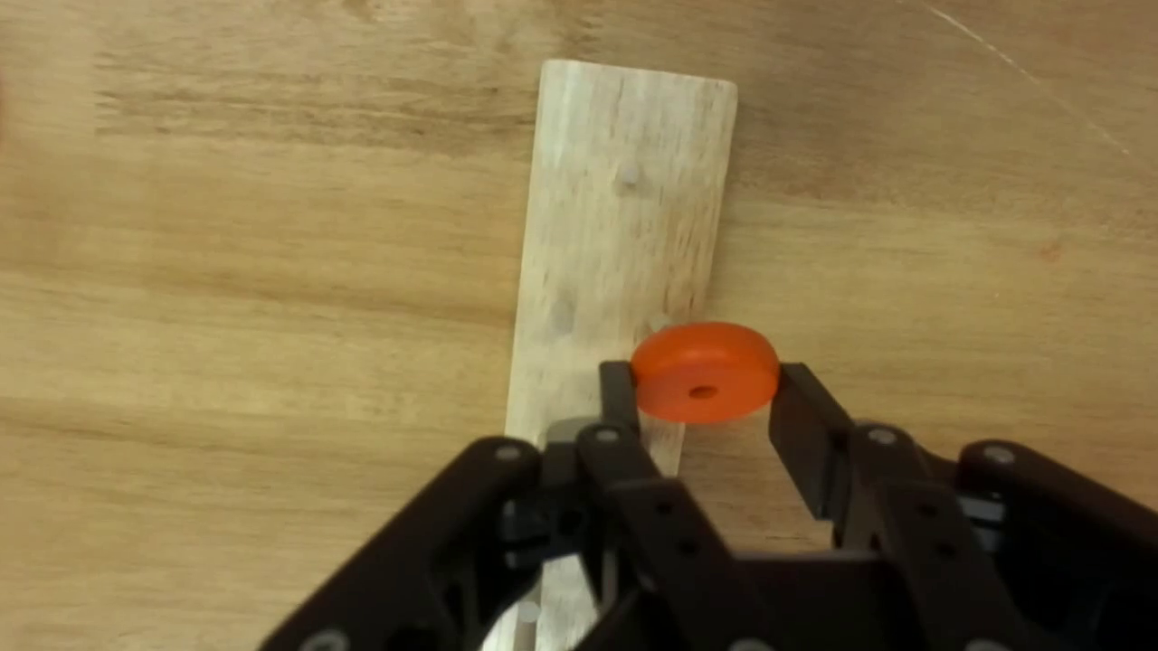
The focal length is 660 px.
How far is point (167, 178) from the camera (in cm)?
18.7
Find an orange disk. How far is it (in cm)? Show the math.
Position in the image: (706, 364)
Endpoints: (634, 377), (778, 367)
Apparent size = √((778 - 634)² + (377 - 367)²) = 144 px
True size ≈ 3.4 cm
Depth = focal length × true size / apparent size = 660 × 3.4 / 144 = 15.6 cm
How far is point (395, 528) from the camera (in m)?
0.098
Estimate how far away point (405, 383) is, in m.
0.204
